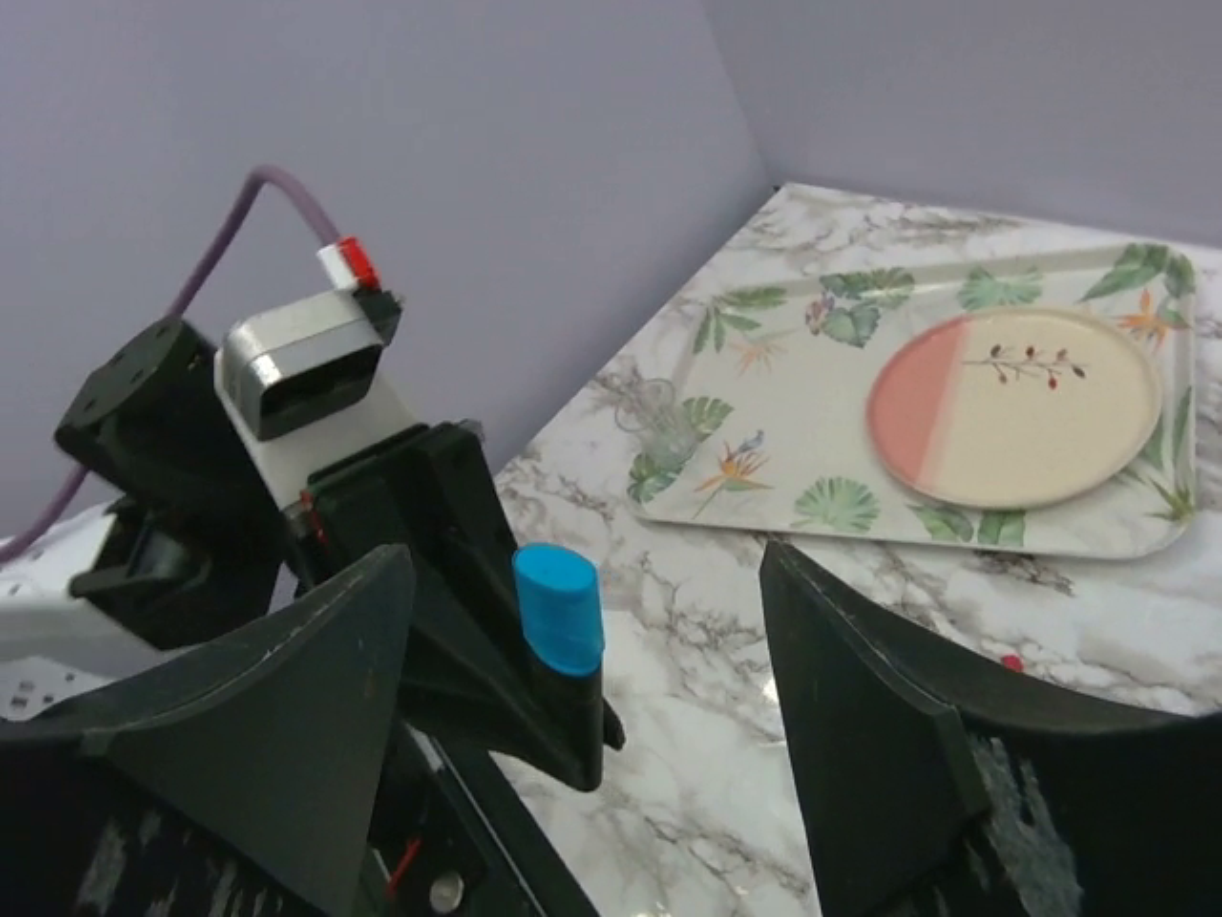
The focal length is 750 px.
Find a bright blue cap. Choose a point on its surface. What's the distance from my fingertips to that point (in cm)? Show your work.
Where the fingertips would meet: at (585, 562), depth: about 14.9 cm
Bright blue cap: at (558, 581), depth: about 19.8 cm
Forward = object depth - fingertip depth = 19.8 - 14.9 = 4.9 cm
Right of the fingertips: about -0.9 cm
Down from the fingertips: about 1.2 cm
Total distance = sqrt(forward^2 + right^2 + down^2) = sqrt(4.9^2 + (-0.9)^2 + 1.2^2) = 5.1 cm
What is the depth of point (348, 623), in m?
0.11
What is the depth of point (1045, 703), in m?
0.07
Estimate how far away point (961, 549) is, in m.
0.55
